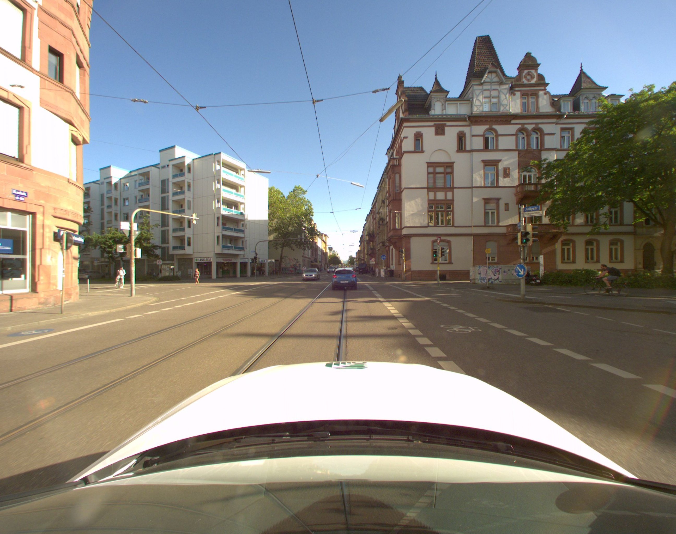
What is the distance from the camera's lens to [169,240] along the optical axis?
3915 centimetres

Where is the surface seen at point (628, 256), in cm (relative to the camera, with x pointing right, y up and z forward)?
(2931, 86, 2597)

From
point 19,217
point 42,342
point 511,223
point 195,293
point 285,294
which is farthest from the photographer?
point 511,223

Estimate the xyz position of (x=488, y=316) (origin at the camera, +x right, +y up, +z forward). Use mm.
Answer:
(4348, -1512, 7545)

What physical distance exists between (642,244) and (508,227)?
1364 cm

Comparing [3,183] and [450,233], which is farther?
[450,233]

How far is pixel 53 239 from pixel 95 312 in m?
3.81

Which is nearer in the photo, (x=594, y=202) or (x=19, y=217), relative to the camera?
(x=19, y=217)

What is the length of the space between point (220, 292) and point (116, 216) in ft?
159

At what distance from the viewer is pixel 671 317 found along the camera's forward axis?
24.4 feet

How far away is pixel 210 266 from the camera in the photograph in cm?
4158

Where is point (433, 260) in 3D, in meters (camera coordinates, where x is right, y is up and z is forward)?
(9.52, 0.52, 26.44)

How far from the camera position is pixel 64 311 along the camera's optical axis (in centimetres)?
880

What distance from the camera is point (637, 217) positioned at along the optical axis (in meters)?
25.9

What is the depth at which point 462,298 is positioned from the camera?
1155 centimetres

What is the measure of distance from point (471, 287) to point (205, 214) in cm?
3651

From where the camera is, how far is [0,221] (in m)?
8.65

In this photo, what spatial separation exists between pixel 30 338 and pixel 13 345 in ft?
2.22

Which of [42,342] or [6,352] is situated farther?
[42,342]

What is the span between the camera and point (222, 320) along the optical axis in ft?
24.7

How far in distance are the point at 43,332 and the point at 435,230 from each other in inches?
1062

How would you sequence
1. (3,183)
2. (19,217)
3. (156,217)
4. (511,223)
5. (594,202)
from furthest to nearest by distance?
(156,217) > (511,223) > (594,202) > (19,217) > (3,183)

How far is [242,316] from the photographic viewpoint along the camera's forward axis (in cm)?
808
